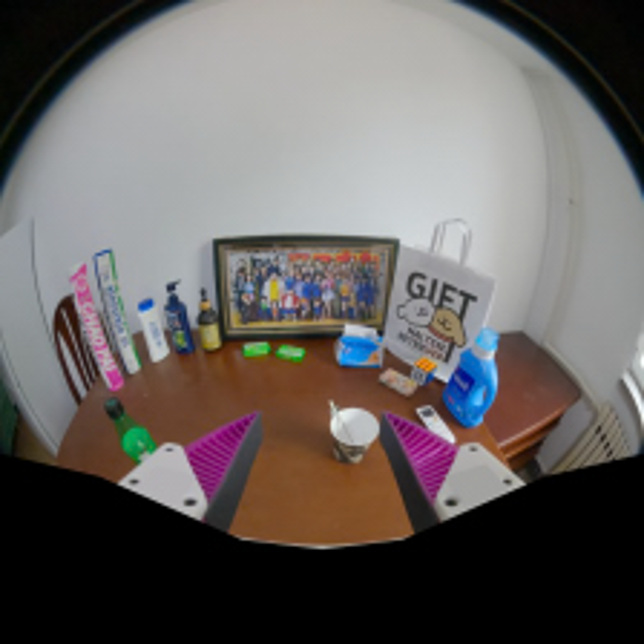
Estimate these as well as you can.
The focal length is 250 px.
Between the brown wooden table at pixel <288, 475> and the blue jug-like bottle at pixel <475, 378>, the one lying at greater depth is the blue jug-like bottle.
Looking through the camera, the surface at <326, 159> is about 69.2 centimeters away.
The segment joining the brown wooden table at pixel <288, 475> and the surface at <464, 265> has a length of 63.1 centimeters.
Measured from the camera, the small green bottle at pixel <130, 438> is 26.0 centimeters away.
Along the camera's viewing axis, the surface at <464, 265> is 55.4 centimeters out.
